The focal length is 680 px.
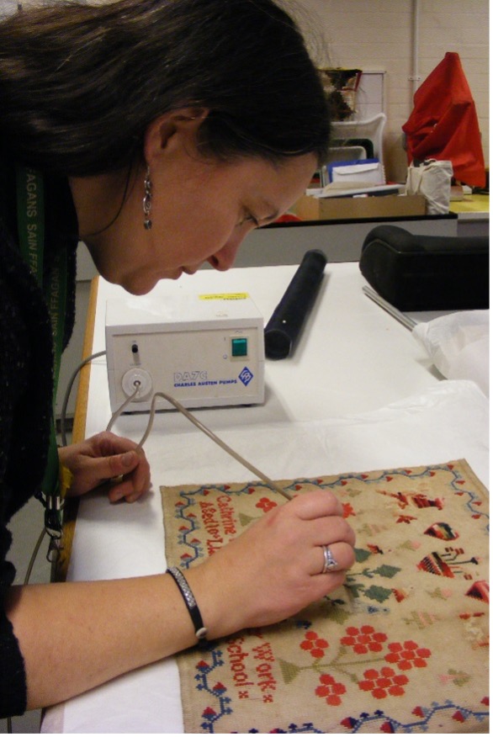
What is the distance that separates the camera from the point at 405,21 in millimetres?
3410

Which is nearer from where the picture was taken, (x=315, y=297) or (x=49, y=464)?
(x=49, y=464)

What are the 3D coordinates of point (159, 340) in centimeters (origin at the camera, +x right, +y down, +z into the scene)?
(-13, -4, 101)

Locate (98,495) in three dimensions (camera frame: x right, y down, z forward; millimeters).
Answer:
(-185, 158, 845)

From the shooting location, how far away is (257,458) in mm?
913

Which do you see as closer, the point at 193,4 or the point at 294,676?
the point at 294,676

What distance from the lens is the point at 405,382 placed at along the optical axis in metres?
1.13

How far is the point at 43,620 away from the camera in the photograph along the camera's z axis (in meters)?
0.56

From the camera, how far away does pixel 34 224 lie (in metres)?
0.65

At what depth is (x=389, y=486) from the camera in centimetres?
82

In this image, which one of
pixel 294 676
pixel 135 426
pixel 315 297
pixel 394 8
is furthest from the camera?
pixel 394 8

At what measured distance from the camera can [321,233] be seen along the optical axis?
271 cm

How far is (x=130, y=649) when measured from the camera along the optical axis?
566 mm

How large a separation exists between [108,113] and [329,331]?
0.82m

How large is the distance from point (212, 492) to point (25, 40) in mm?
534

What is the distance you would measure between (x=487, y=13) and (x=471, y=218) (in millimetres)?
1341

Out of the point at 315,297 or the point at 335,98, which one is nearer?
the point at 335,98

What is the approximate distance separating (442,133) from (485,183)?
1.12 feet

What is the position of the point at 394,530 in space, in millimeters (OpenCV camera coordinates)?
(162, 177, 737)

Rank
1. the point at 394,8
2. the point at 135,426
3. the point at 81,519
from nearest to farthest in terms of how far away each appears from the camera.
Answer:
the point at 81,519
the point at 135,426
the point at 394,8

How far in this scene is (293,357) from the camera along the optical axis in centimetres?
127

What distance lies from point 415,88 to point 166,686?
139 inches

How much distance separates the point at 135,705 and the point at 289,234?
7.56 ft
